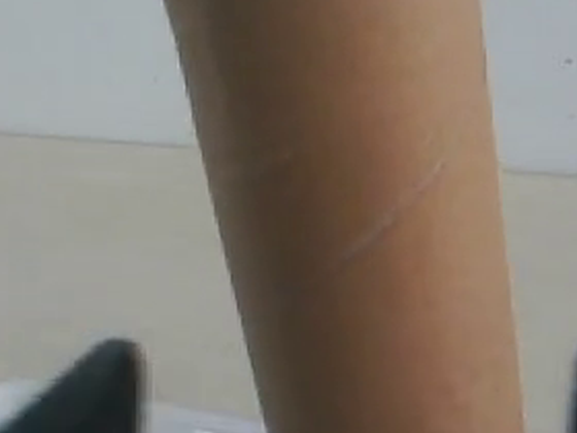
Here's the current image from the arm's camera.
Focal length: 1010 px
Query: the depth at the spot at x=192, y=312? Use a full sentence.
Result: The scene depth at the spot at x=192, y=312 is 0.510 m.
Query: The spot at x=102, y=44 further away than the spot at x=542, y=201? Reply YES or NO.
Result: YES
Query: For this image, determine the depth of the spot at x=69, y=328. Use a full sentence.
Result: From the viewpoint of this photo, the spot at x=69, y=328 is 0.521 m away.
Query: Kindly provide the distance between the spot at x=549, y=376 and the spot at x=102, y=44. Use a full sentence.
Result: Taking depth into account, the spot at x=549, y=376 and the spot at x=102, y=44 are 0.366 m apart.
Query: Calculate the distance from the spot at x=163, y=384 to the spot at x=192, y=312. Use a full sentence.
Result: As the crow flies, the spot at x=163, y=384 to the spot at x=192, y=312 is 0.053 m.
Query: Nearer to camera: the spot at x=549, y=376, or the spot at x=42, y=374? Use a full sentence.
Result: In the depth comparison of the spot at x=549, y=376 and the spot at x=42, y=374, the closer one is the spot at x=549, y=376.
